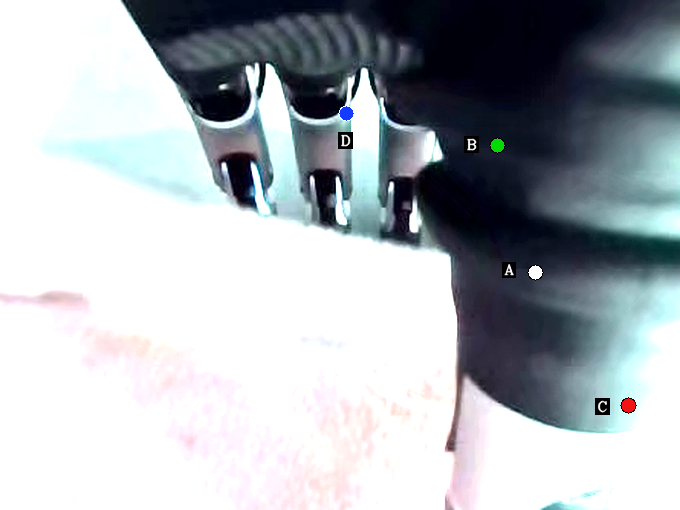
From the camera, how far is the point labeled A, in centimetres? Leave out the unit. 5.9
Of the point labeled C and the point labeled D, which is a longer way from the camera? point labeled D
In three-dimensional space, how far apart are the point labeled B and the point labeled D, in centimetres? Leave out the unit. 7.4
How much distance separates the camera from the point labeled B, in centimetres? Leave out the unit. 5.9
